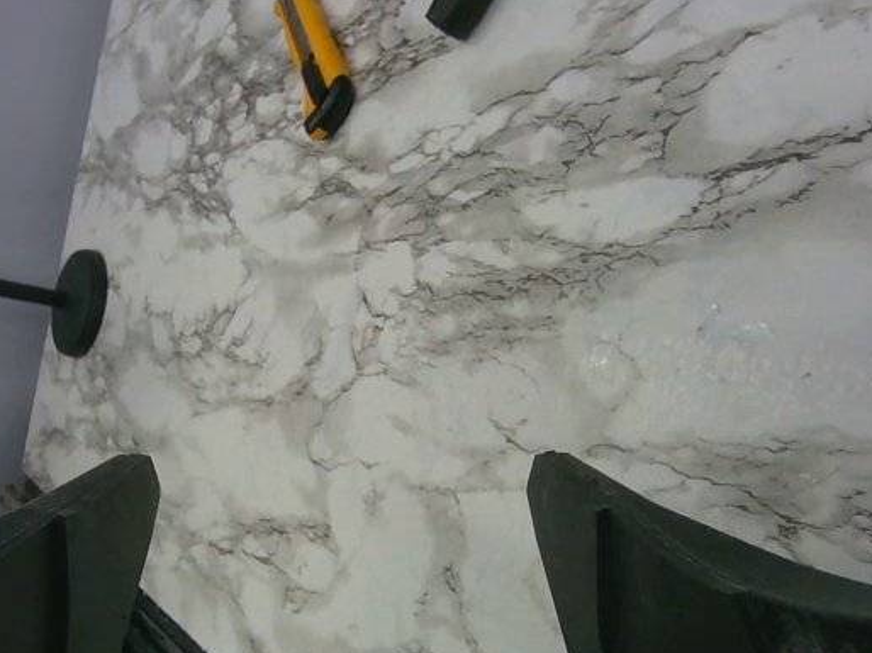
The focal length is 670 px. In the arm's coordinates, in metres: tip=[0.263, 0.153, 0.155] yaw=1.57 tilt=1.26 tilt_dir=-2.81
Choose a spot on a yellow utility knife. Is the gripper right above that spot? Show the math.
Yellow utility knife: at (314, 48)
Where the gripper would land: (632, 494)
Offset right in the picture ≈ -0.154 m
Offset up in the picture ≈ 0.275 m
Picture right, in the arm's axes = (cos(yaw), sin(yaw)) = (cos(1.57), sin(1.57)) = (0.001, 1.000)
Picture up, in the arm's axes = (-sin(yaw), cos(yaw)) = (-1.000, 0.001)
Move = offset right × picture right + offset up × picture up = -0.154 × (0.001, 1.000) + 0.275 × (-1.000, 0.001) = (-0.275, -0.154) m
New position = tip + move = (0.263, 0.153) + (-0.275, -0.154) = (-0.012, -0.001) m
Length of the move = √((-0.275)² + (-0.154)²) = 0.315 m
Lined up (within 0.02 m)? 0.315 ≥ 0.02, so no
